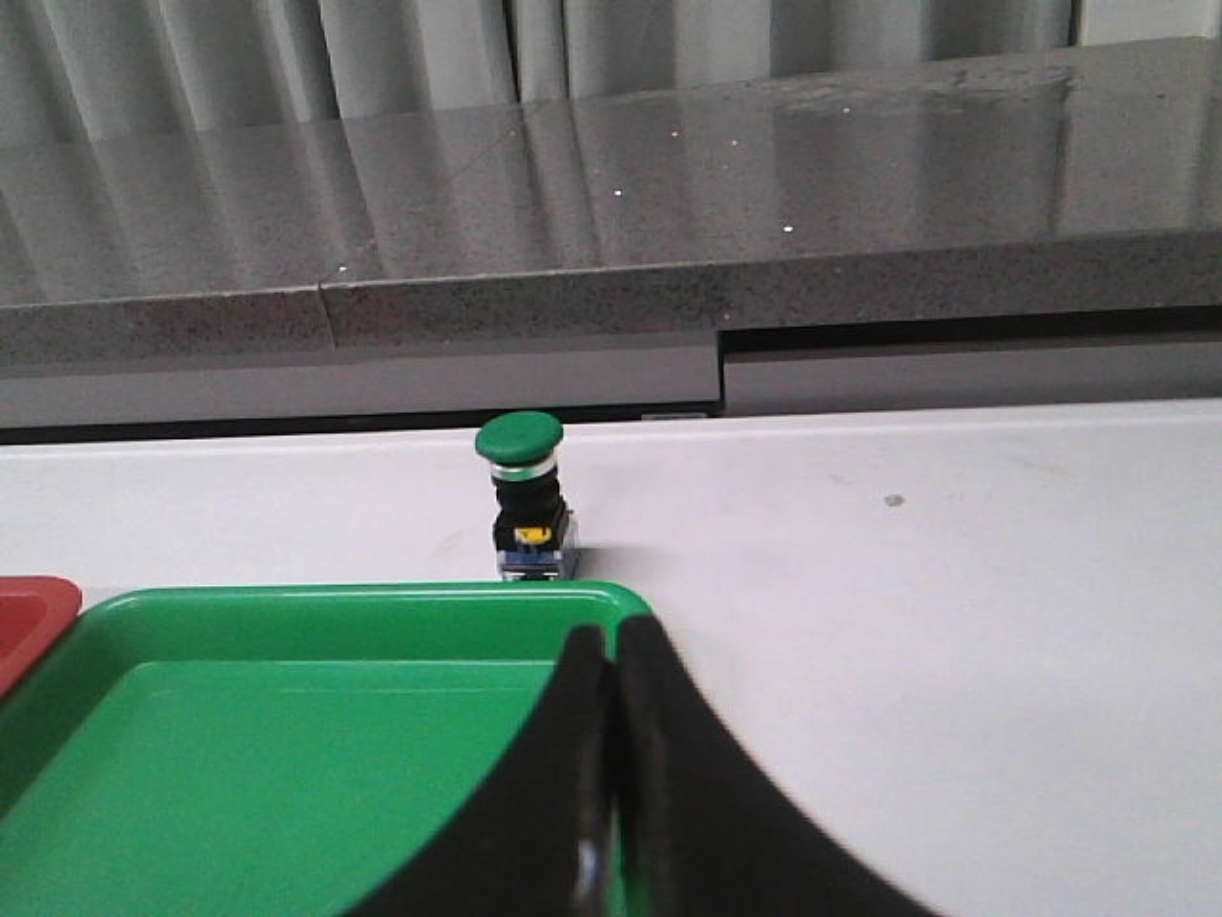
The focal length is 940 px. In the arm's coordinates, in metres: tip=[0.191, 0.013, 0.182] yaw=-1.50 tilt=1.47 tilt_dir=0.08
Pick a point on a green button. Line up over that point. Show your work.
Green button: pixel (520, 438)
Spot straight below the gripper: below the picture
Gap right in the picture ~ -0.050 m
Gap up in the picture ~ 0.264 m
Picture right, in the arm's axes = (cos(yaw), sin(yaw)) = (cos(-1.50), sin(-1.50)) = (0.071, -0.997)
Picture up, in the arm's axes = (-sin(yaw), cos(yaw)) = (0.997, 0.071)
Move = gap right * picture right + gap up * picture up = -0.050 * (0.071, -0.997) + 0.264 * (0.997, 0.071) = (0.260, 0.069) m
Target = tip + move = (0.191, 0.013) + (0.260, 0.069) = (0.451, 0.082) m
Length of the move = sqrt(0.260**2 + 0.069**2) = 0.269 m
Lined up before moving (within 0.02 m)? 0.269 >= 0.02, so no
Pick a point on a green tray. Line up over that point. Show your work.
Green tray: pixel (218, 749)
Spot straight below the gripper: below the picture
Gap right in the picture ~ -0.172 m
Gap up in the picture ~ 0.182 m
Picture right, in the arm's axes = (cos(yaw), sin(yaw)) = (cos(-1.50), sin(-1.50)) = (0.071, -0.997)
Picture up, in the arm's axes = (-sin(yaw), cos(yaw)) = (0.997, 0.071)
Move = gap right * picture right + gap up * picture up = -0.172 * (0.071, -0.997) + 0.182 * (0.997, 0.071) = (0.169, 0.184) m
Target = tip + move = (0.191, 0.013) + (0.169, 0.184) = (0.360, 0.197) m
Length of the move = sqrt(0.169**2 + 0.184**2) = 0.250 m
Lined up before moving (within 0.02 m)? 0.250 >= 0.02, so no
